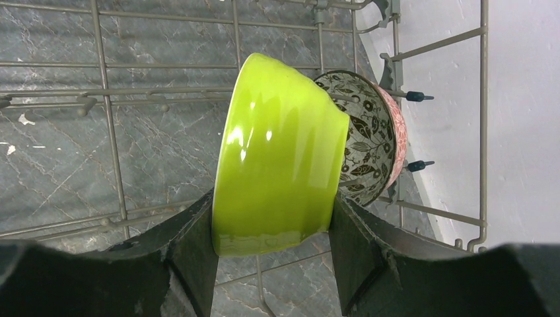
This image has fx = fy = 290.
Find the depth of point (43, 98). Use a full sentence.

The range from the camera to point (43, 98) is 9.0 inches.

Find the depth of point (436, 253). Use a full sentence.

The range from the camera to point (436, 253) is 2.4 inches.

Find the depth of point (294, 205). Use a full sentence.

The range from the camera to point (294, 205) is 4.6 inches.

Find the depth of point (426, 117). Use a full sentence.

The range from the camera to point (426, 117) is 15.1 inches.

Find the depth of point (98, 199). Use a full sentence.

The range from the camera to point (98, 199) is 9.7 inches.

Find the depth of point (177, 146). Use a full sentence.

The range from the camera to point (177, 146) is 10.7 inches.

Find out if point (139, 66) is farther than 7 inches from the camera
Return a boolean.

True

